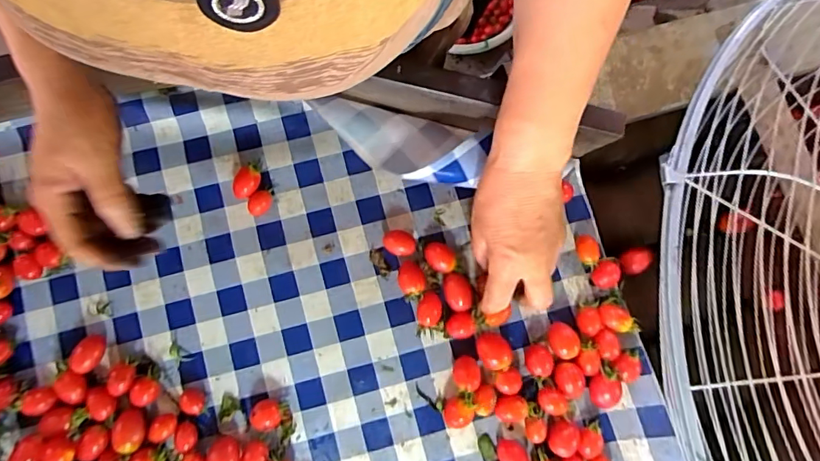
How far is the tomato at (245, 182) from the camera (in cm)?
44.9
